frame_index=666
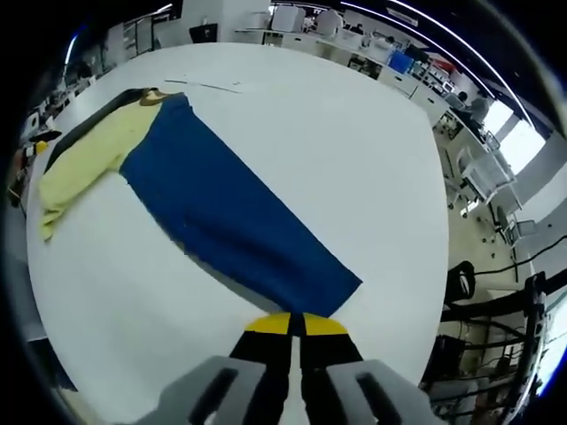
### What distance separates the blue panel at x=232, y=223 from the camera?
16.0 cm

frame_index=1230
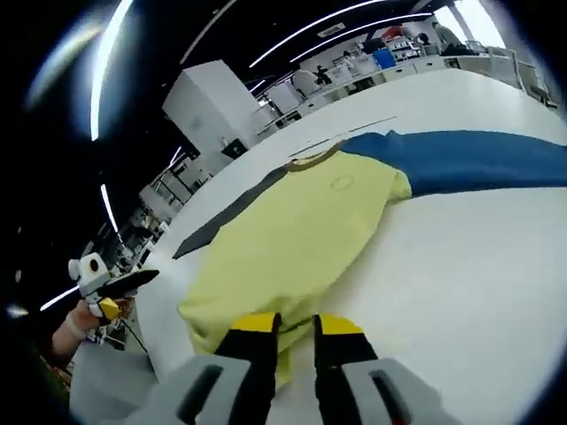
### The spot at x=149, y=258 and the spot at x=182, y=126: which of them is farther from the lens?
the spot at x=182, y=126

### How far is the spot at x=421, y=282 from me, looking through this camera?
9.8 cm

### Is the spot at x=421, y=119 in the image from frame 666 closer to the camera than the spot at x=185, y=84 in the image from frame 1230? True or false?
true

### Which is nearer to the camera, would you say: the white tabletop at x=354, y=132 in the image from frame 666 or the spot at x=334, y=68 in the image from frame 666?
the white tabletop at x=354, y=132 in the image from frame 666

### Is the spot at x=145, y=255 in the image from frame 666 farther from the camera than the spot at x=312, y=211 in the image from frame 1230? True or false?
false

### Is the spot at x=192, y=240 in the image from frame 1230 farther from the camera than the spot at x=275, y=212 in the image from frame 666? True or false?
true

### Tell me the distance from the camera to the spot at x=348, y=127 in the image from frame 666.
28.3 cm

